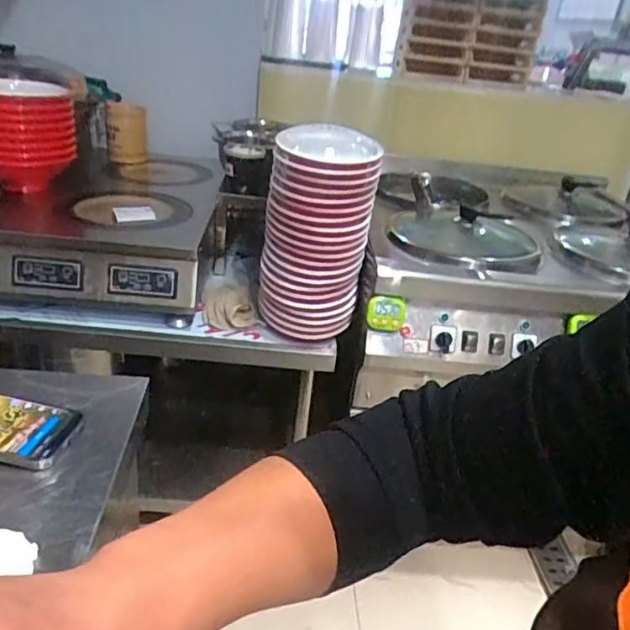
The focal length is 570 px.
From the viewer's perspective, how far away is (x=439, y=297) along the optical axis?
105.6 cm

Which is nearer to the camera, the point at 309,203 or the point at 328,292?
the point at 309,203

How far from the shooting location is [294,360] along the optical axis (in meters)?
1.156

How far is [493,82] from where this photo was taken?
1.797 m

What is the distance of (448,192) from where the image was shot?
1612 mm

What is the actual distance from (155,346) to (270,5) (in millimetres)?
1166

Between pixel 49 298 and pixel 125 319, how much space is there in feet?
0.501

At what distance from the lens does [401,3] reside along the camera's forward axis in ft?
5.667

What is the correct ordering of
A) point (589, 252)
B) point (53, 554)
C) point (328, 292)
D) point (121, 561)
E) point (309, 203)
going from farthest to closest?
point (589, 252) > point (328, 292) > point (309, 203) > point (53, 554) > point (121, 561)

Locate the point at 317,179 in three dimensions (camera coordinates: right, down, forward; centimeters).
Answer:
(0.5, -24.0, 101.5)

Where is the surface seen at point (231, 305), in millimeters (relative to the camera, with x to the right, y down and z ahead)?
(-174, -20, 1198)

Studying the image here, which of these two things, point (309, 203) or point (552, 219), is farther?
point (552, 219)

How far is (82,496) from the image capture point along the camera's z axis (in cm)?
49.8

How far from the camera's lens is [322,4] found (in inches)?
67.76

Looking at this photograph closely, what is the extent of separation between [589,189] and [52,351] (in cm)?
140.8

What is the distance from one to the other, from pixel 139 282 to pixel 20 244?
0.762 feet

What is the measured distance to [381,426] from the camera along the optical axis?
39.5cm

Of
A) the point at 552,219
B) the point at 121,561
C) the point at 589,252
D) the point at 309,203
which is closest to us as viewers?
the point at 121,561

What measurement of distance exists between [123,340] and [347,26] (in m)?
1.161

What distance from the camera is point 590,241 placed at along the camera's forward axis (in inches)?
54.41

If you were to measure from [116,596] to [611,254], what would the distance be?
1297 millimetres

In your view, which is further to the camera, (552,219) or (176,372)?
(552,219)

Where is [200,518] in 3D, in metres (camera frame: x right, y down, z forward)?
(-0.061, 0.109, 0.306)
